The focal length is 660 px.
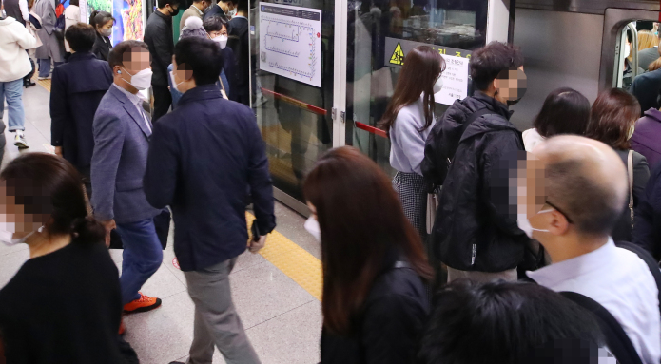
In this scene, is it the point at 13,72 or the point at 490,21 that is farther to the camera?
the point at 13,72

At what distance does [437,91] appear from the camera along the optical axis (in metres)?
3.88

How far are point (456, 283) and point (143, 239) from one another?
2645mm

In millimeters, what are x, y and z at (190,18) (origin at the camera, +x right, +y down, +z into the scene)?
(-1259, -1483, 5908)

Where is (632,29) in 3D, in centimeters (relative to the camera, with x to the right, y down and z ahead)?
(176, -88, 367)

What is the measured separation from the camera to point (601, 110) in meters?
2.90

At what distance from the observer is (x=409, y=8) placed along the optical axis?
4.35 metres

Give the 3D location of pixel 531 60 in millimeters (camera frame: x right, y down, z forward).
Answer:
(1169, -709, 3723)

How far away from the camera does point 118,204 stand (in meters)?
3.51

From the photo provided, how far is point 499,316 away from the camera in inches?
40.3

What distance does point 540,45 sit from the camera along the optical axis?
3634 millimetres

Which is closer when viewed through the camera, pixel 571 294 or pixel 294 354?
pixel 571 294

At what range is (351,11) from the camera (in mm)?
4781

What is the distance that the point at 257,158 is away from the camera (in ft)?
9.94

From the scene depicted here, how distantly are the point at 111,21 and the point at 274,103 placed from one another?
221 cm

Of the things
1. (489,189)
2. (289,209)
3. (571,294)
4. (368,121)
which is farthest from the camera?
(289,209)

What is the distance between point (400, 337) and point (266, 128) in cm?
495

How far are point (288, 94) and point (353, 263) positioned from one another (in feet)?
14.3

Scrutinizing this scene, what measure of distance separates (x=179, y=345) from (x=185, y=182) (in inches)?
53.0

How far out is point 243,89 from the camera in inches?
256

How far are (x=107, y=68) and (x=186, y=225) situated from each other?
1915 millimetres

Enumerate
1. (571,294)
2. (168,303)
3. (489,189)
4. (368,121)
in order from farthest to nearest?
1. (368,121)
2. (168,303)
3. (489,189)
4. (571,294)

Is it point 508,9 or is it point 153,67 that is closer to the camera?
point 508,9
